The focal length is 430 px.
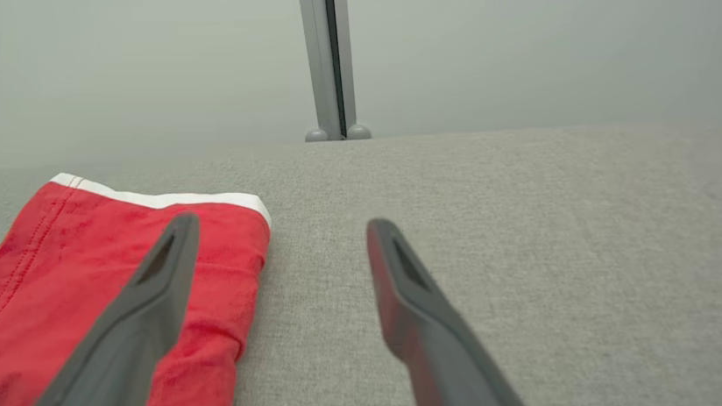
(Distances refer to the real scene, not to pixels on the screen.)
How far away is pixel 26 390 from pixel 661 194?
365 millimetres

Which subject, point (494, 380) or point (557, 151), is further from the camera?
point (557, 151)

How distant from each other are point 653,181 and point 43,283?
1.238 ft

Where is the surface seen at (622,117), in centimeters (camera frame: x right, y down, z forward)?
(36.9, -12.3, 67.3)

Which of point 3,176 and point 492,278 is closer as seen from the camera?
point 492,278

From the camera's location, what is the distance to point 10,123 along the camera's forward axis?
73.9 cm

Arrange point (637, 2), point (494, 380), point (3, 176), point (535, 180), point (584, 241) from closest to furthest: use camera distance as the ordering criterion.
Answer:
1. point (494, 380)
2. point (584, 241)
3. point (535, 180)
4. point (3, 176)
5. point (637, 2)

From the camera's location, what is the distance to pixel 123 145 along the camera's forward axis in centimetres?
75.1

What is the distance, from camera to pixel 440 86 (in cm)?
66.4

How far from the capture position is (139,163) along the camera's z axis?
0.418m

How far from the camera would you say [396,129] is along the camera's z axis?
709 mm

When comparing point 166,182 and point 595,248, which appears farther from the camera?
point 166,182

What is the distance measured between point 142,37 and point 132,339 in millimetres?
705

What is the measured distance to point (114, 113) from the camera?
2.342ft

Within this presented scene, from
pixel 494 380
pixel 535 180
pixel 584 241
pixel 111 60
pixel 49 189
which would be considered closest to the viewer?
pixel 494 380

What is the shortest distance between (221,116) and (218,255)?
543 mm

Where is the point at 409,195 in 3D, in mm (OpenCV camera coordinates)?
(34, -5, 319)

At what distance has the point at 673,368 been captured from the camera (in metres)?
0.201

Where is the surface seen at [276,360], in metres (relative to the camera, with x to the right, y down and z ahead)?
(-0.042, 0.078, 0.206)

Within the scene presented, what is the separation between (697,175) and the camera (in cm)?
31.9

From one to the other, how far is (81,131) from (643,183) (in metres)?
0.843

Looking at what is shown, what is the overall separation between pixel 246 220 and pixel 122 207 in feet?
0.256

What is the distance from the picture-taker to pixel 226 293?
0.199 meters
